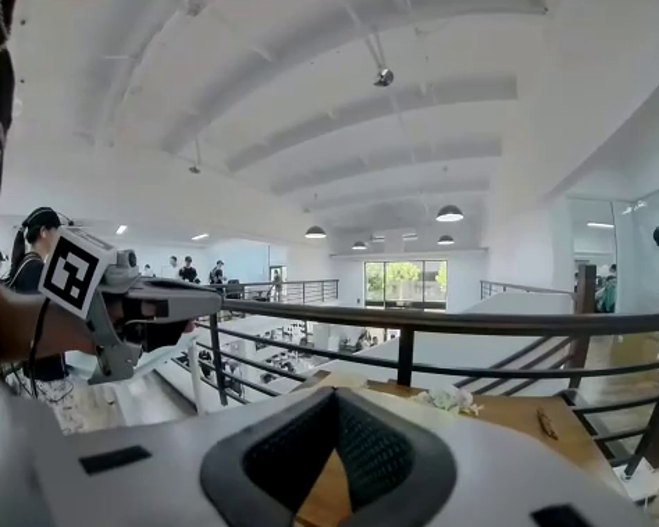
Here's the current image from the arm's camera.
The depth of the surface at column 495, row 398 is 518 mm.
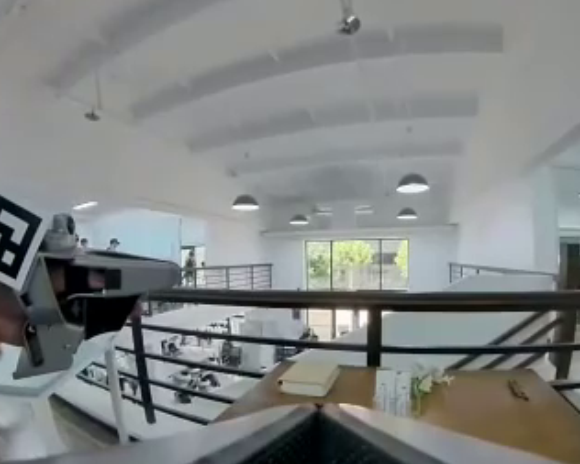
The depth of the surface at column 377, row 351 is 1019 mm.
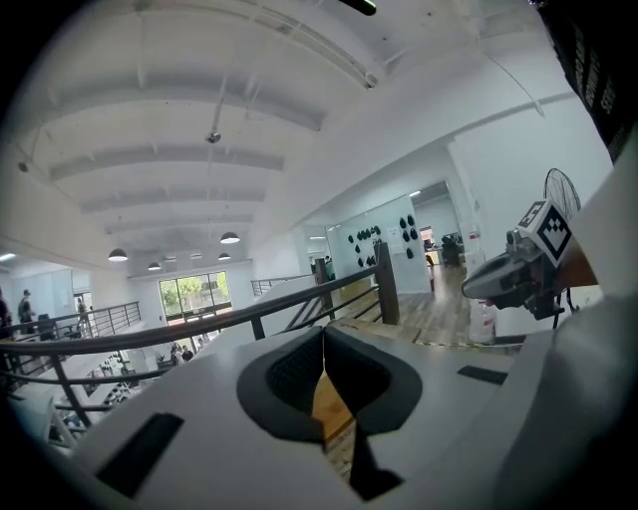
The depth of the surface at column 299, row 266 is 3841 mm.
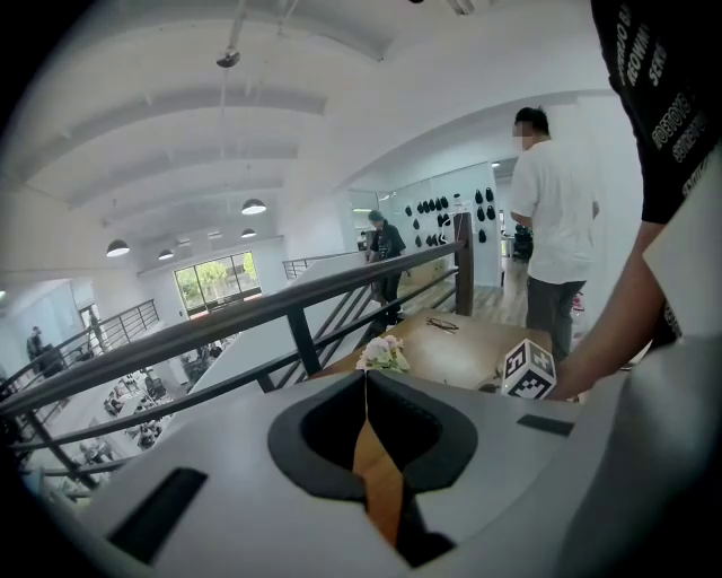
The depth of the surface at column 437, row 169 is 2953 mm.
